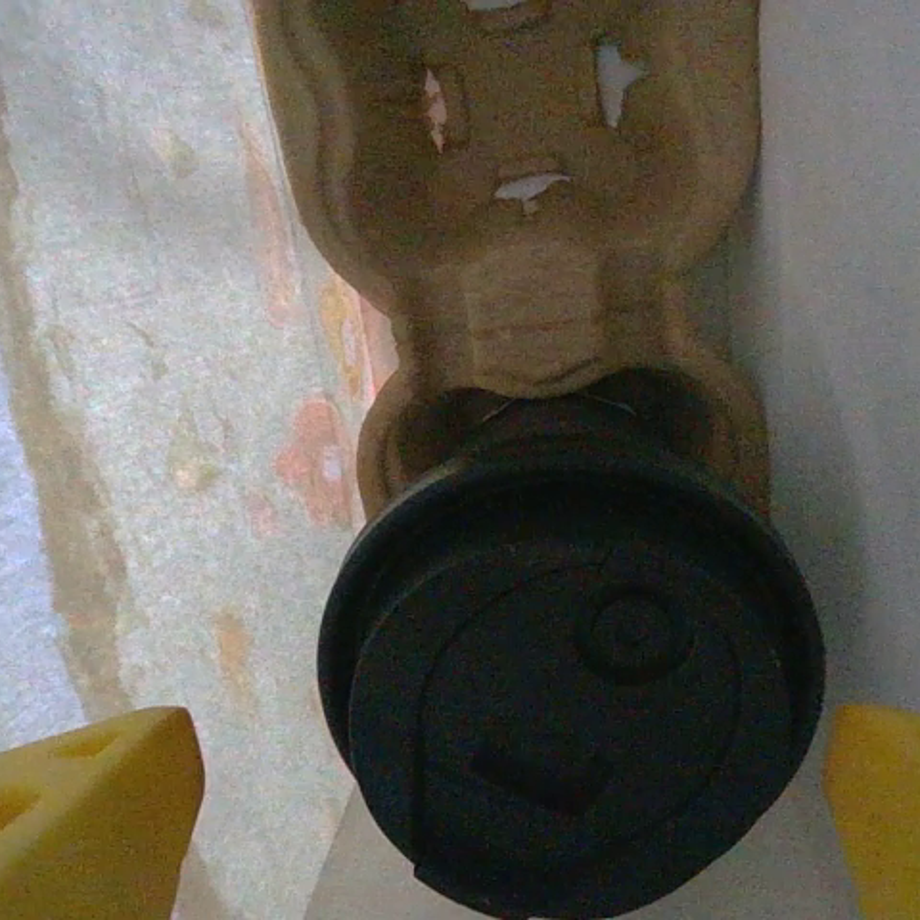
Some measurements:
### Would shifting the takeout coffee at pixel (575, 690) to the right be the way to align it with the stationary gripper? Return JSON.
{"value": false}

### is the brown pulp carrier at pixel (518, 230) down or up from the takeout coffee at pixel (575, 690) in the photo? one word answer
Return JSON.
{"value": "up"}

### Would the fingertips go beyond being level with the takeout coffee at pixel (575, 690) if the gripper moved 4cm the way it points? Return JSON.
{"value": true}

